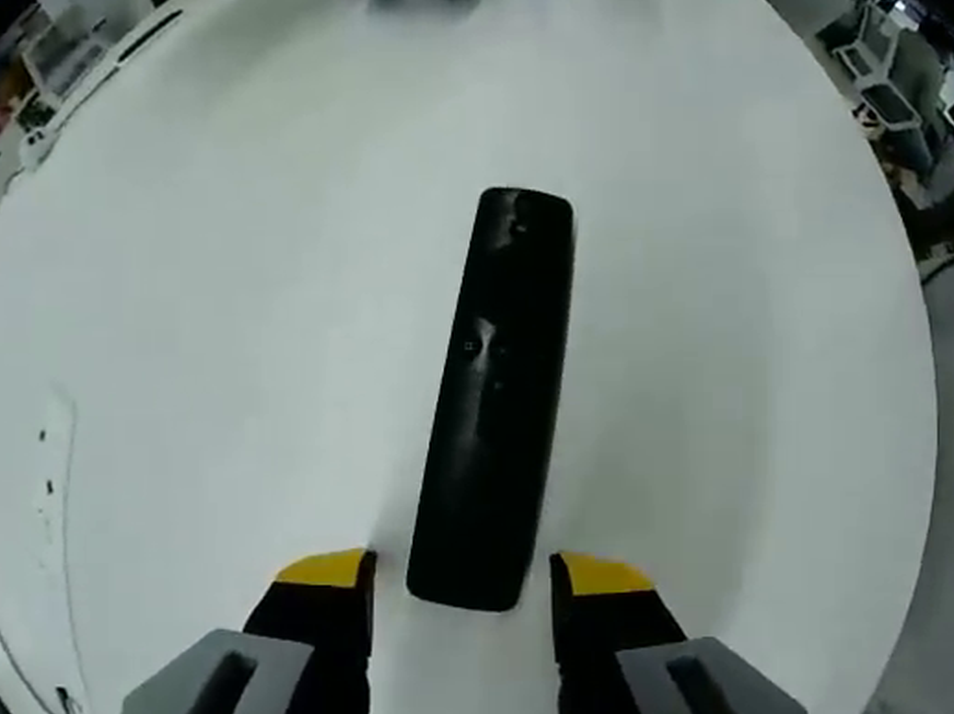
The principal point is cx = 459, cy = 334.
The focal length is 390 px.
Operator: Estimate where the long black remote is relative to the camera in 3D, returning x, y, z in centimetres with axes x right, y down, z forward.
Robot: (0.9, 1.2, 13.0)
